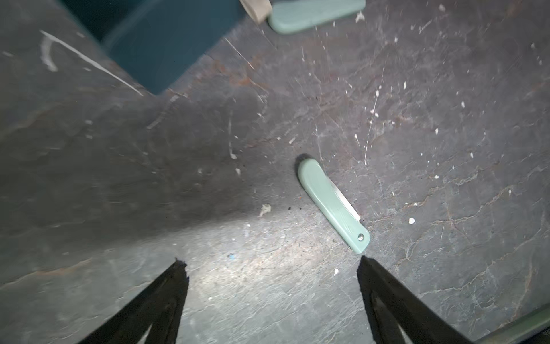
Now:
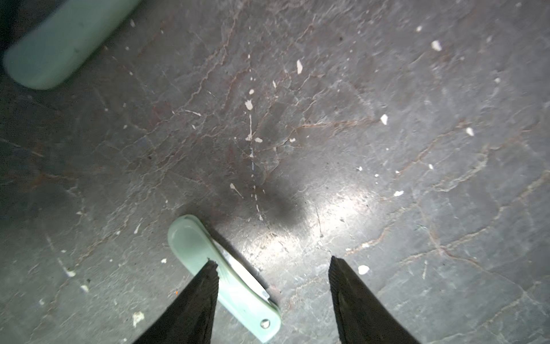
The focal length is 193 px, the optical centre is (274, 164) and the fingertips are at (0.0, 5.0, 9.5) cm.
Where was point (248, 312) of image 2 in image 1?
[349, 226]
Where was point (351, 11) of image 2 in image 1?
[432, 71]
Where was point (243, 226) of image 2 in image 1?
[354, 164]
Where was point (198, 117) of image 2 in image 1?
[350, 87]
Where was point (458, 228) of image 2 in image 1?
[461, 211]
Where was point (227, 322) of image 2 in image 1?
[324, 234]
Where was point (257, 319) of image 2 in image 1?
[355, 233]
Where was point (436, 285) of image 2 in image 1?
[446, 246]
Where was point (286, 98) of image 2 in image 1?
[395, 98]
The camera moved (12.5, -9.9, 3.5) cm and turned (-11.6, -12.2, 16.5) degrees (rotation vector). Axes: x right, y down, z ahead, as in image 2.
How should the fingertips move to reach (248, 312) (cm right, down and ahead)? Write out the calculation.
Match in image 1: (349, 226)
Lens distortion: small
Corrected for the turn = (349, 226) rotated by (11.6, 12.2, -16.5) degrees = (408, 159)
Shift in x = 408 − 248 = 160 px
Pixels from centre = 408 − 274 = 134 px
Depth = (focal length × move right − pixels from centre × move ahead) ÷ shift = (193 × 12.5 − 134 × 3.5) ÷ 160 = (2412.5 − 469) ÷ 160 = 1943.5 ÷ 160 = 12.1 cm
Right of the camera ≈ -1.6 cm
Down from the camera ≈ 8.7 cm
From the fingertips = (right, down, depth) − fingertips = (-1.6, 8.7, 12.1) − (0.0, 5.0, 9.5) = (-1.6, 3.7, 2.6) cm
Between the fingers? no
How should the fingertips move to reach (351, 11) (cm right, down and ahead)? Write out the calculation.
Match in image 1: (432, 71)
Lens distortion: small
Corrected for the turn = (432, 71) rotated by (11.6, 12.2, -16.5) degrees = (500, -87)
Shift in x = 500 − 351 = 149 px
Pixels from centre = 500 − 274 = 226 px
Depth = (focal length × move right − pixels from centre × move ahead) ÷ shift = (193 × 12.5 − 226 × 3.5) ÷ 149 = (2412.5 − 791) ÷ 149 = 1621.5 ÷ 149 = 10.9 cm
Right of the camera ≈ 4.4 cm
Down from the camera ≈ -8.1 cm
From the fingertips = (right, down, depth) − fingertips = (4.4, -8.1, 10.9) − (0.0, 5.0, 9.5) = (4.4, -13.1, 1.4) cm
Between the fingers? no
